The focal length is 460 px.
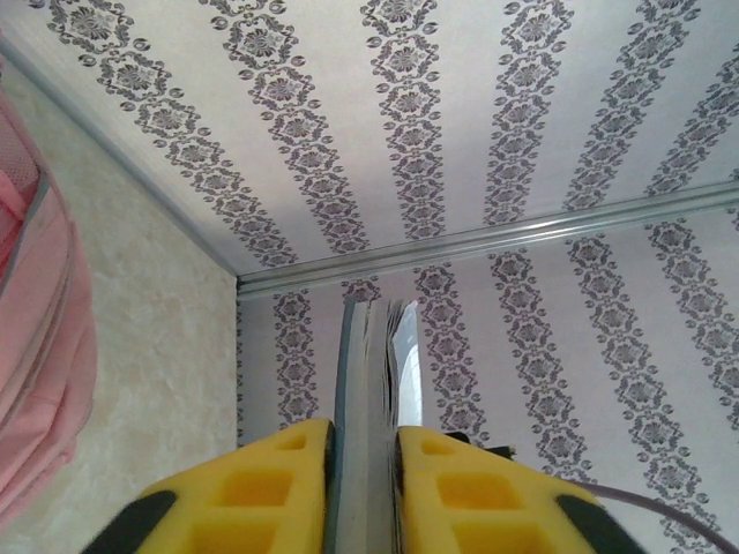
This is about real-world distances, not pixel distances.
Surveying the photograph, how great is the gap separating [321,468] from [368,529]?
0.01 m

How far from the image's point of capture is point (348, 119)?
1.761 ft

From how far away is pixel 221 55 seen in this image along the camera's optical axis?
439mm

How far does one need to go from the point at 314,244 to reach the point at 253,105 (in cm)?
32.1

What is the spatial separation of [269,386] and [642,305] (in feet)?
2.07

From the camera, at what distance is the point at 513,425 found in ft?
2.27

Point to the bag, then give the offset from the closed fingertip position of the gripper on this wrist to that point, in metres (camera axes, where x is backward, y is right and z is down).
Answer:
(35, 346), offset (-0.176, -0.197, 0.005)

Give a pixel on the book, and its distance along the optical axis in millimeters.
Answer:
(370, 369), 97 millimeters

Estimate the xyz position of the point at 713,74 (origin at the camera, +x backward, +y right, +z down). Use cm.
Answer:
(-54.1, 42.2, -24.8)

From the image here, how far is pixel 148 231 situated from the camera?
1.802 feet

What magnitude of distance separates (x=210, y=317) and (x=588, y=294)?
23.64 inches

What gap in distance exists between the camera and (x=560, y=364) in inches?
28.01

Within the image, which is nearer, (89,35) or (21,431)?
(21,431)

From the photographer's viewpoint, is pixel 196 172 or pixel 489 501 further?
pixel 196 172

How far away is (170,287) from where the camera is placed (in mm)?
574

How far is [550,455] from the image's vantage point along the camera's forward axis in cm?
66.6

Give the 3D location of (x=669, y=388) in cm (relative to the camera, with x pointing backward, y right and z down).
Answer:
(-66.5, 45.5, 15.9)

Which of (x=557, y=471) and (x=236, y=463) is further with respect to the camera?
(x=557, y=471)

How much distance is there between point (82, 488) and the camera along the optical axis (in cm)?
37.9
